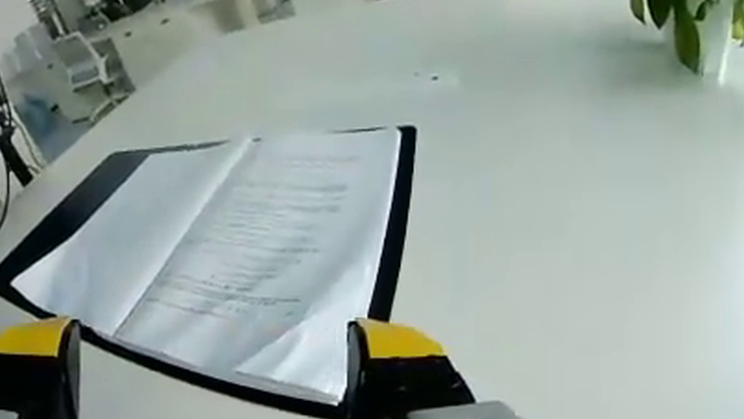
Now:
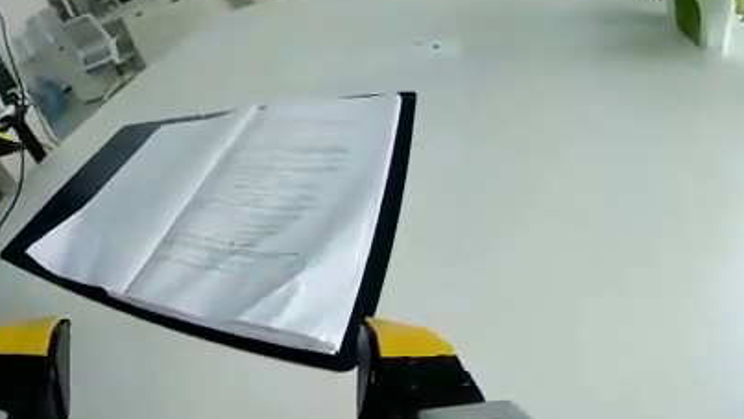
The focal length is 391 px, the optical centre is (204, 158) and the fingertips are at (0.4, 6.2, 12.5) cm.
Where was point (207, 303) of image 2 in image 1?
[203, 350]
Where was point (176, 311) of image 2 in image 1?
[171, 357]
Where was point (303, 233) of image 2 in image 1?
[303, 278]
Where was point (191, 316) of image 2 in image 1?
[187, 363]
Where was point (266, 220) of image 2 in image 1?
[264, 262]
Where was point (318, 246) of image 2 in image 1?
[319, 293]
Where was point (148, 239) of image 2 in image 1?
[138, 278]
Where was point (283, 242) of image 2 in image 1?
[282, 287]
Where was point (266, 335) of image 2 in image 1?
[266, 385]
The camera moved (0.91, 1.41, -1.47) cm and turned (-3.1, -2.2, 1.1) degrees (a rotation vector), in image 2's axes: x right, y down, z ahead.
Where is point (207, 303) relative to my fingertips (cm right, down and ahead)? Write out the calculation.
Same point in image 1: (203, 350)
Lens distortion: too large to triangulate
Depth by eye ~ 26.7 cm
Right of the camera ~ 0.2 cm
Down from the camera ~ 10.4 cm
From the fingertips = (right, down, depth) - fingertips = (0.2, 10.4, 26.7) - (0.4, 6.2, 12.5) = (-0.2, 4.2, 14.2) cm
Between the fingers? no
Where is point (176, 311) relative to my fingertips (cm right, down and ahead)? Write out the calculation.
Same point in image 1: (171, 357)
Lens distortion: too large to triangulate
Depth by eye ~ 27.4 cm
Right of the camera ~ -2.1 cm
Down from the camera ~ 11.3 cm
From the fingertips = (right, down, depth) - fingertips = (-2.1, 11.3, 27.4) - (0.4, 6.2, 12.5) = (-2.5, 5.1, 14.9) cm
Between the fingers? no
